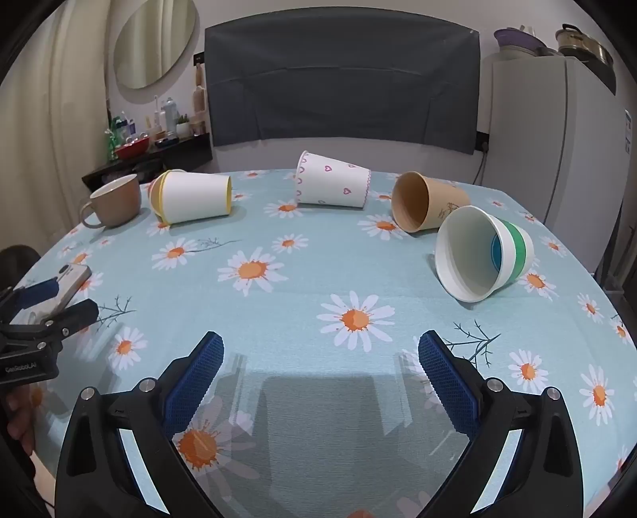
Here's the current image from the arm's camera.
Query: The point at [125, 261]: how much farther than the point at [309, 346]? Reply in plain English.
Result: About 79 mm.
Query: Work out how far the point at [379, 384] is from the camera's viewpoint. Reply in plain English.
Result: Close to 128 mm.
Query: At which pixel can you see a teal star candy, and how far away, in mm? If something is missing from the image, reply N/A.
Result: N/A
